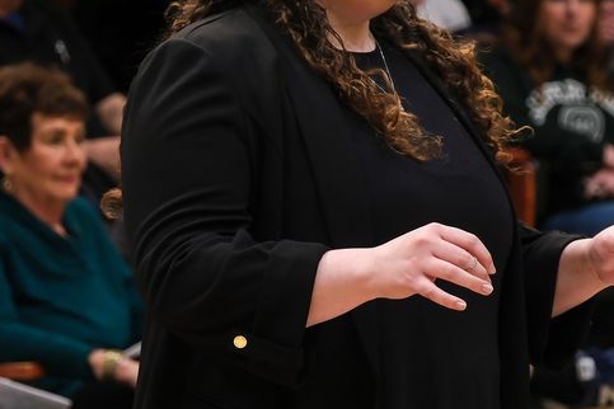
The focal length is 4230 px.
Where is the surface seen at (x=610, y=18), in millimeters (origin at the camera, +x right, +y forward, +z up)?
(841, 11699, 515)

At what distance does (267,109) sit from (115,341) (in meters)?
4.27

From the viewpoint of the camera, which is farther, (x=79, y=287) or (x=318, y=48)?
(x=79, y=287)

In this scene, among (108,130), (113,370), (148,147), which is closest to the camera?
(148,147)

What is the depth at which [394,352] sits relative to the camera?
4231mm

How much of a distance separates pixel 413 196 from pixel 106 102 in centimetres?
618

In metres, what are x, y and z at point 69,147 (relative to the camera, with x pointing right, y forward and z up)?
(-0.48, 8.63, 0.12)

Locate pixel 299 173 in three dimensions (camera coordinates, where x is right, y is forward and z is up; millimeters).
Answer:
(-8, 4286, 32)

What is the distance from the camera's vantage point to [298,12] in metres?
4.48

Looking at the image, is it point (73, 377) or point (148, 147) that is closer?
point (148, 147)

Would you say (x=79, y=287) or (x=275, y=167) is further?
(x=79, y=287)

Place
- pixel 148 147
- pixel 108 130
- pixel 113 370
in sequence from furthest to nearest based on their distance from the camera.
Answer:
pixel 108 130 > pixel 113 370 > pixel 148 147

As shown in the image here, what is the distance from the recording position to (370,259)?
3.87m

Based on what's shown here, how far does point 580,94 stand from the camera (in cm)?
1068

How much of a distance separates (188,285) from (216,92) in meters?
0.26

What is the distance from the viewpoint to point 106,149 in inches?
388

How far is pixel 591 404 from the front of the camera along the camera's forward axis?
978 cm

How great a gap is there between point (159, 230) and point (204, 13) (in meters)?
0.51

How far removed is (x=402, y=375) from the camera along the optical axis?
4.22 m

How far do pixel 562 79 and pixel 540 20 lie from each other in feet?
0.52

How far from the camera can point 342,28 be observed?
459cm

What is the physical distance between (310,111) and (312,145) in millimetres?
52

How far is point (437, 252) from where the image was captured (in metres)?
3.78
